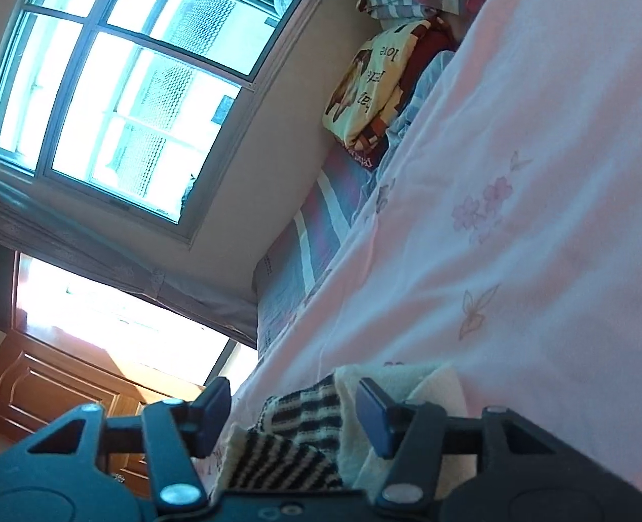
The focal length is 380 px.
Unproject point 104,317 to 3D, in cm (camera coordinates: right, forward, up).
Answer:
(-184.0, 282.0, -44.9)

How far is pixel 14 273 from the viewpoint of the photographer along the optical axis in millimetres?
1854

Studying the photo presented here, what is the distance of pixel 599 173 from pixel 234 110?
1769 millimetres

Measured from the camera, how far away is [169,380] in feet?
8.434

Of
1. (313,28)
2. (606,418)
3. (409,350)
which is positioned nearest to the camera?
(606,418)

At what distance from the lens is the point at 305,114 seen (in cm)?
167.2

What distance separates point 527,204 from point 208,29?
6.482 feet

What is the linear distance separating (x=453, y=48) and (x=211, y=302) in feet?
5.305

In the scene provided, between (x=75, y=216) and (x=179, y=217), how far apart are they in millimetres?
611

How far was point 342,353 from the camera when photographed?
0.262 m

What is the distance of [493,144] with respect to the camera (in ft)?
0.682

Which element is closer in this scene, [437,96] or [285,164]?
[437,96]

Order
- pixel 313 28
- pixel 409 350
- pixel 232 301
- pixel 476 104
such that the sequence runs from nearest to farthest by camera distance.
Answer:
pixel 409 350 → pixel 476 104 → pixel 313 28 → pixel 232 301

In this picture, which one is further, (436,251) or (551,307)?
(436,251)

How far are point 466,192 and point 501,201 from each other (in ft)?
0.104

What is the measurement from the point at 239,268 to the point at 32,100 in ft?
5.232

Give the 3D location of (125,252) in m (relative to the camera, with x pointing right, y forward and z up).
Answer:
(-1.026, 1.807, 0.065)

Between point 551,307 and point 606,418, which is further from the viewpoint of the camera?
point 551,307

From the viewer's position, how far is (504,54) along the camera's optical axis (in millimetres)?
225

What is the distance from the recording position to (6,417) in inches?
61.90

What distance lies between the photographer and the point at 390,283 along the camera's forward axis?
0.250m

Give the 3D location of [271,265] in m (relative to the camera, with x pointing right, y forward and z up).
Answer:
(-0.234, 1.775, -0.022)

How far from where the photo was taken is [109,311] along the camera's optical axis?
2.843m
